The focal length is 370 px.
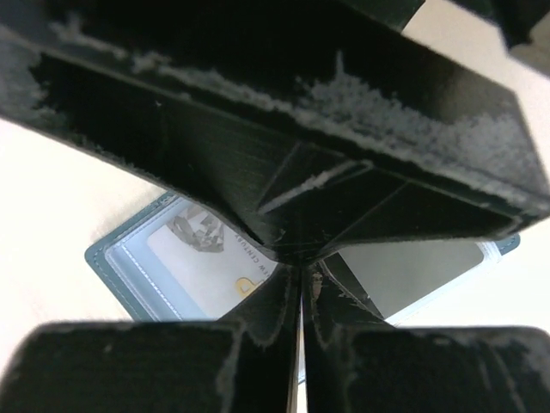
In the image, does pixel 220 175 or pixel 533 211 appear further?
pixel 220 175

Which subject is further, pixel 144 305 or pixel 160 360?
pixel 144 305

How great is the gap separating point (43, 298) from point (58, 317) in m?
0.01

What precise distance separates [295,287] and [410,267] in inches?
2.65

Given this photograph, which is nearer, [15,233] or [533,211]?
[533,211]

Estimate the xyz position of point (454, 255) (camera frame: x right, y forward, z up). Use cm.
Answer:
(7.1, 14.2, -1.9)

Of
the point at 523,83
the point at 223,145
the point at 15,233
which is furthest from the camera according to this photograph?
the point at 15,233

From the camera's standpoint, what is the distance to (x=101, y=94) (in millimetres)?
54

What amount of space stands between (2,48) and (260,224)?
2.24 inches

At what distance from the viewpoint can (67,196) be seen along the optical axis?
0.541 feet

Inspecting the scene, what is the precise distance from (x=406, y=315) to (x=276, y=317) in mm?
92

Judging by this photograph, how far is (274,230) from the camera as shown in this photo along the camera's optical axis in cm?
8.8

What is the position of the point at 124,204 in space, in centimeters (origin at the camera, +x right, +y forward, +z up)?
(-6.4, 16.4, 0.1)

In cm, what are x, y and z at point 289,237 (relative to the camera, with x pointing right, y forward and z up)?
(0.4, 9.1, -0.8)

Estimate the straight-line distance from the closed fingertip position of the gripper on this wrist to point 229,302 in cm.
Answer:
3.8

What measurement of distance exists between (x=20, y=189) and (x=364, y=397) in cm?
18.0

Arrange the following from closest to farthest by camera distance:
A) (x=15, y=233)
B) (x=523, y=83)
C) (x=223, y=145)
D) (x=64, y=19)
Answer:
(x=64, y=19) → (x=223, y=145) → (x=523, y=83) → (x=15, y=233)

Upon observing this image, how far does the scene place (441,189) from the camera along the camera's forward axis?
4.0cm

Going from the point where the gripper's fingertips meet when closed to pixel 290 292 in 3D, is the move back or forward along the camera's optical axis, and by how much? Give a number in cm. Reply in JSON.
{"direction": "back", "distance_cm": 5.3}

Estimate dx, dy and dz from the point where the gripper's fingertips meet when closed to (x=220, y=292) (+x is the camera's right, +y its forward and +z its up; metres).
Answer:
(-0.034, 0.009, -0.017)

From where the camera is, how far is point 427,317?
16.3cm

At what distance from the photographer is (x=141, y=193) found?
163 millimetres

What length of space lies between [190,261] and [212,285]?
0.01 metres

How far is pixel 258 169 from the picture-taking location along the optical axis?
6.8 cm

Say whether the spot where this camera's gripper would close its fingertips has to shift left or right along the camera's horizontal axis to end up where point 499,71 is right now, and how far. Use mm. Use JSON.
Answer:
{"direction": "right", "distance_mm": 81}

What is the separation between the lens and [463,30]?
0.14 m

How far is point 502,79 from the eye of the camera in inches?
5.69
